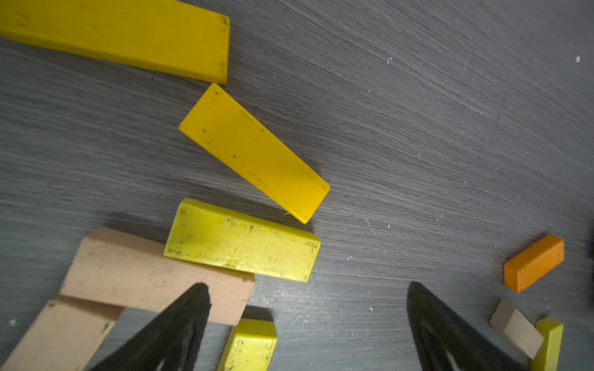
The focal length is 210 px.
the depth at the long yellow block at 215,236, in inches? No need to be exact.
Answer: roughly 5 in
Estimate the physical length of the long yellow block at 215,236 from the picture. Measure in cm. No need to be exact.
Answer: roughly 9 cm
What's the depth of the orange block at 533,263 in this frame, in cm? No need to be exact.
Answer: roughly 23 cm
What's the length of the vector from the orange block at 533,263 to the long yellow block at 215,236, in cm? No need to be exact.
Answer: roughly 33 cm
